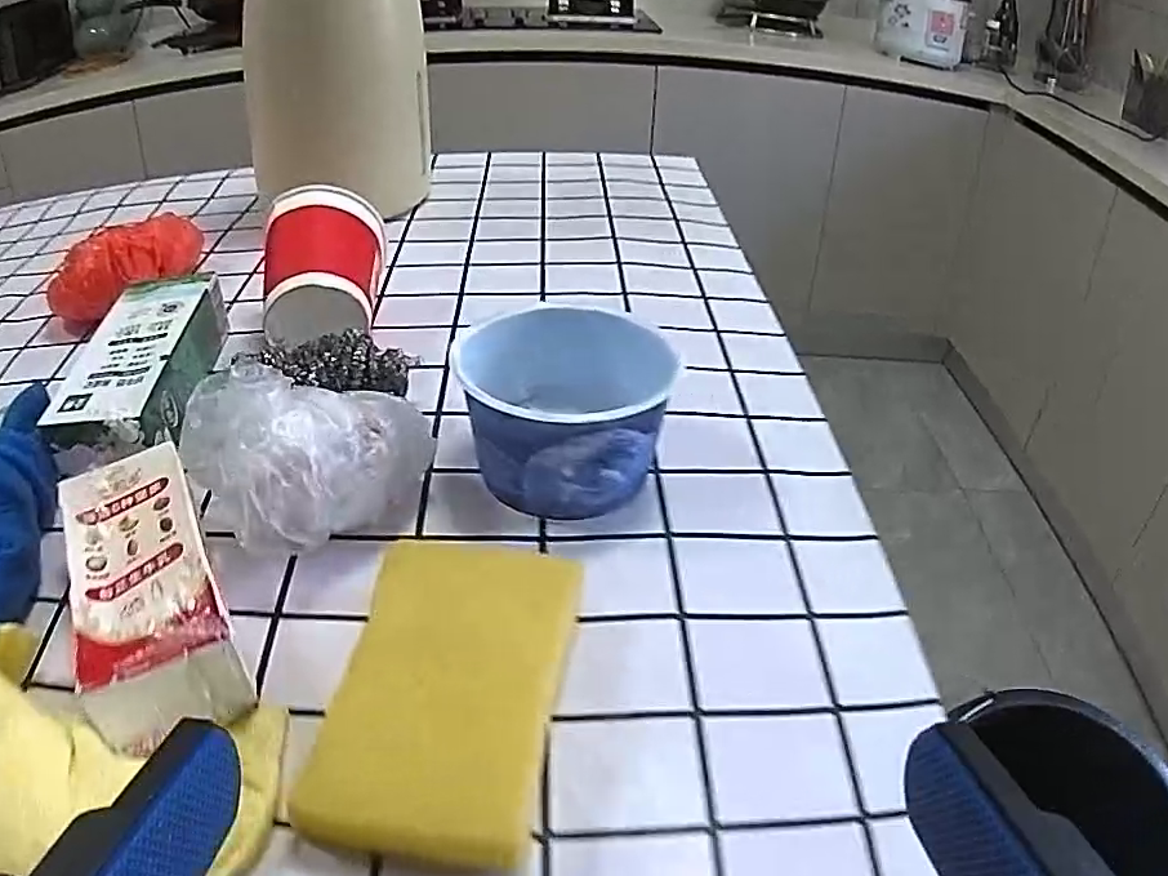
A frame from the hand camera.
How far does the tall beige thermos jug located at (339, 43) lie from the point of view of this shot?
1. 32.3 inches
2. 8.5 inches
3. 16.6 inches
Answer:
3
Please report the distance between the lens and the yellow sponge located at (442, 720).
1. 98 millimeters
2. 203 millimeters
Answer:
2
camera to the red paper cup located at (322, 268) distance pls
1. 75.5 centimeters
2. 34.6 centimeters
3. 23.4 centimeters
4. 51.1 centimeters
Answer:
2
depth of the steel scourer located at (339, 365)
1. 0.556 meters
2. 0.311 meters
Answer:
2
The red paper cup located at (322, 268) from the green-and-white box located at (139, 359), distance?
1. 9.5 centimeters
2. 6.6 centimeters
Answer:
1
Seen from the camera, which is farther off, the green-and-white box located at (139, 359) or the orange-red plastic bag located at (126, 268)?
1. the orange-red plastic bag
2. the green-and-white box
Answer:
1
